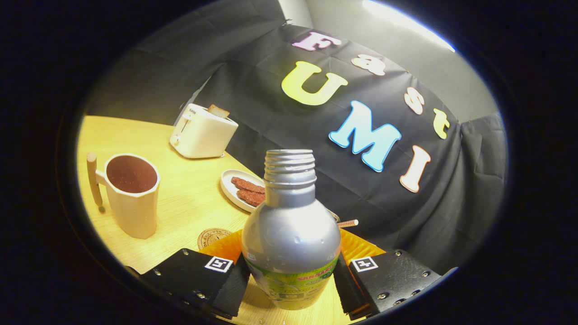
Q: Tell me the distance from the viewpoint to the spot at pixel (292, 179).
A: 7.6 cm
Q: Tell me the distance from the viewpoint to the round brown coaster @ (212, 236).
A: 19.2 cm
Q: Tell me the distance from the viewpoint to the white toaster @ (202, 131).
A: 34.8 cm
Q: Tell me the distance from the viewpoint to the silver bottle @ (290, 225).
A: 7.2 cm
